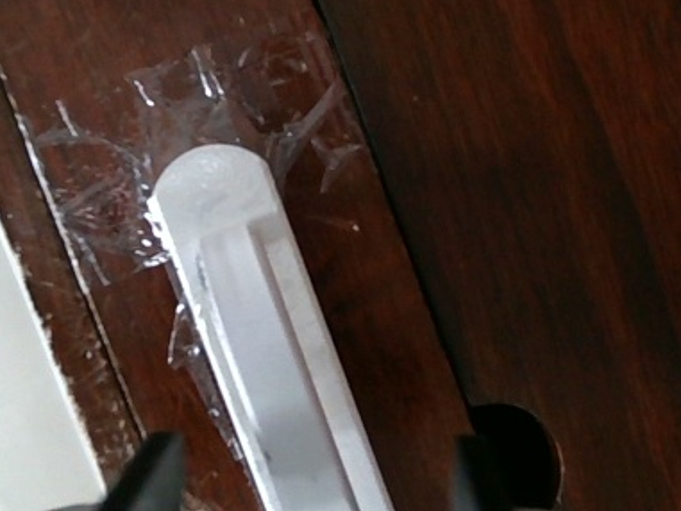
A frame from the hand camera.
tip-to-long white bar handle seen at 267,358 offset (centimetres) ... left: 0.9, up: 1.6, forward: 0.2
